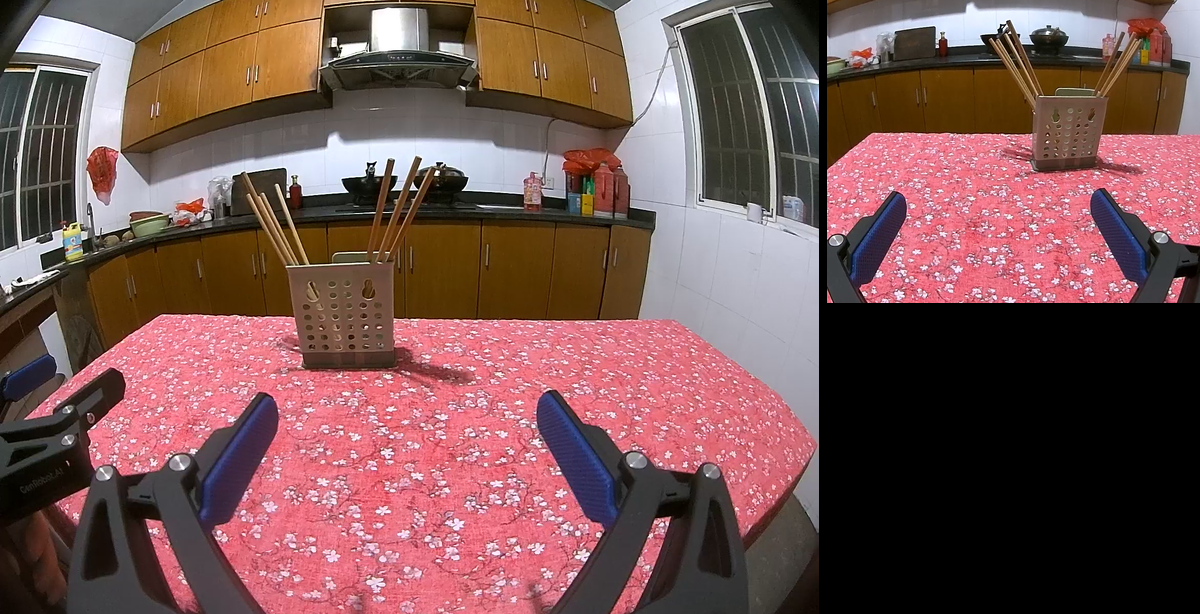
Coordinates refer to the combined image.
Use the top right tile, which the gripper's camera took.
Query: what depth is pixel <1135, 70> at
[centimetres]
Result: ~147.5 centimetres
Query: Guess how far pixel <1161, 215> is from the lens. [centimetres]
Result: ~28.4 centimetres
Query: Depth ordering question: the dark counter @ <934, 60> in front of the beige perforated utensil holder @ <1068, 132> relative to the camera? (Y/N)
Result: N
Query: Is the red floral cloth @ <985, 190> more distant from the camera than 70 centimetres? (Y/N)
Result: N
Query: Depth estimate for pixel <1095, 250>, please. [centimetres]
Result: ~24.3 centimetres
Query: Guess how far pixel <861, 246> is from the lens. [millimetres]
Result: ~64 millimetres
